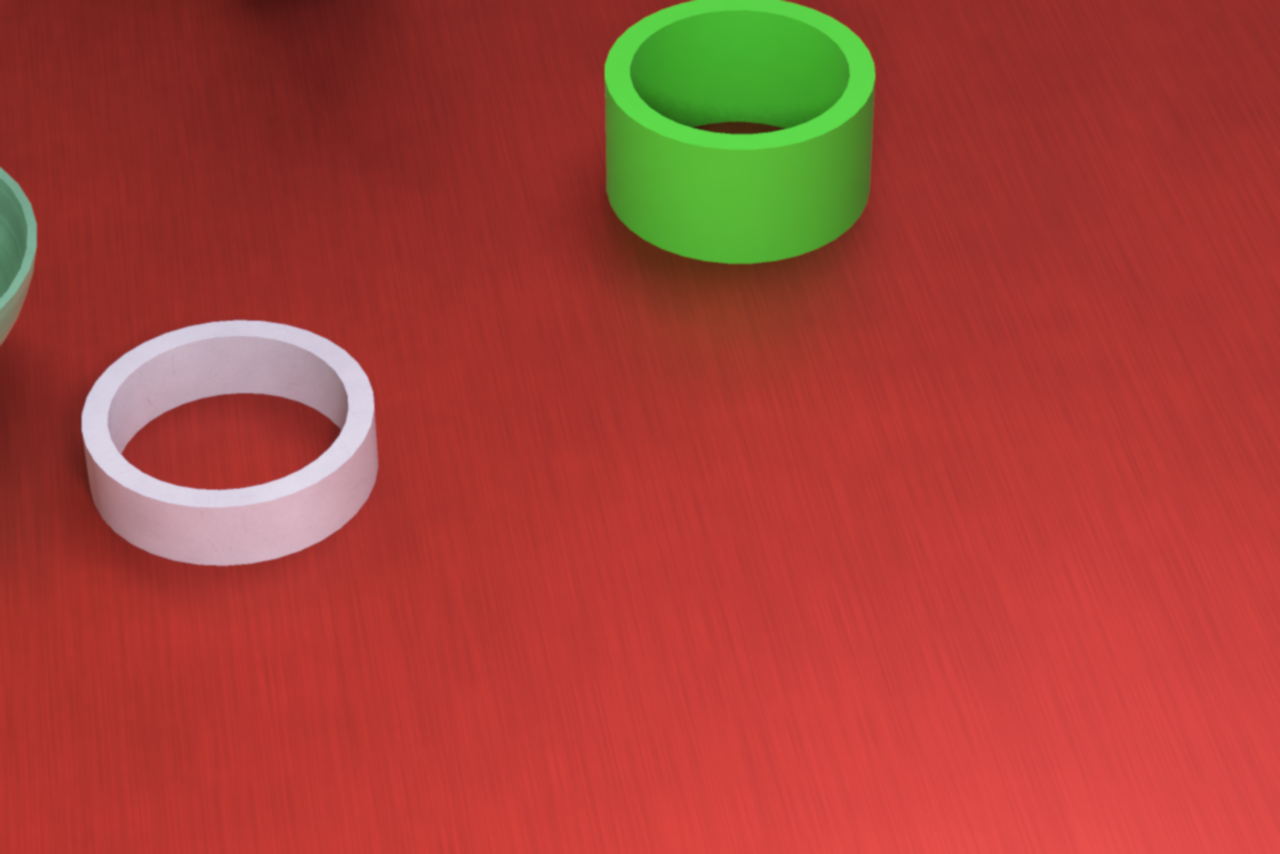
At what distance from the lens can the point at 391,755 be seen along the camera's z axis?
100.2cm

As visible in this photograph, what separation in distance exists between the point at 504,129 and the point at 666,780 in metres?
0.331

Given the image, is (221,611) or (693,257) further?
(693,257)

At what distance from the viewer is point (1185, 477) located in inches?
43.09

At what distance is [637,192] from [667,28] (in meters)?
0.066

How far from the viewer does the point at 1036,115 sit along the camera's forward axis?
1.248 m

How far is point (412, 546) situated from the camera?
1072 mm

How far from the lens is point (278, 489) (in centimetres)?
105.6

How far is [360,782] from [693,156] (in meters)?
0.271

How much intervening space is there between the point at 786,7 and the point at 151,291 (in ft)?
0.805

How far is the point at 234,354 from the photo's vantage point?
1119 millimetres

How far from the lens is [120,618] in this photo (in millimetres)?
1047

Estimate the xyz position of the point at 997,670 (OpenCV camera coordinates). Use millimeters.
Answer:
(107, 73, 1028)

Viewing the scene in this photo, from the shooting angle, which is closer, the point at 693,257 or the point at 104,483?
the point at 104,483

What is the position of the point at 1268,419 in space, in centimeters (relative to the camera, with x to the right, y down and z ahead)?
(20.4, -0.2, 111.6)

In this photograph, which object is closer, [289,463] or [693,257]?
[289,463]

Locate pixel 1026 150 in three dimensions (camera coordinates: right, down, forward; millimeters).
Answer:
(139, -99, 1231)

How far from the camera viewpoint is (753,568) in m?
1.063

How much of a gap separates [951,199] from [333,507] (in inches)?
10.59

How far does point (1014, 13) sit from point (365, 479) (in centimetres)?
35.9

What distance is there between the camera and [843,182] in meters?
1.179
